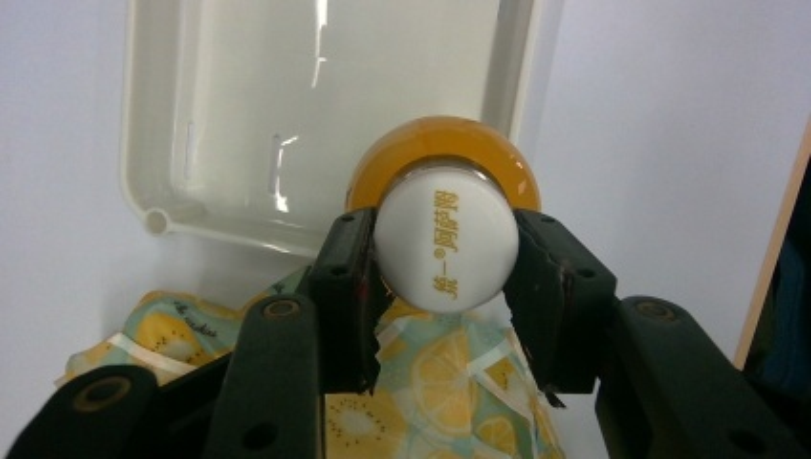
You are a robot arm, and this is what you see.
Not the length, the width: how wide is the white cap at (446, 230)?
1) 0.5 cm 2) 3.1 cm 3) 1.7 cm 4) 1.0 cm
2) 3.1 cm
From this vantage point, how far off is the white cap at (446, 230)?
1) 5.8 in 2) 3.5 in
2) 3.5 in
